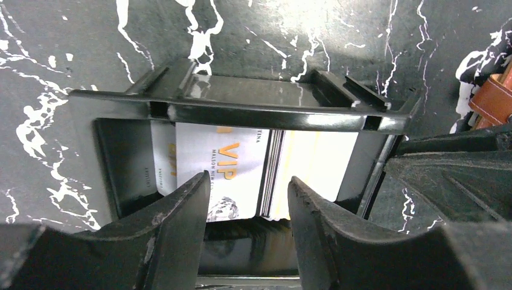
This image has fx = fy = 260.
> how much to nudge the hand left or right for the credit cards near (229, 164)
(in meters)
left: 0.011
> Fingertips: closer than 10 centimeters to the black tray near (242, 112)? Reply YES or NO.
YES
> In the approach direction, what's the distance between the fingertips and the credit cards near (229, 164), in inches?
0.5
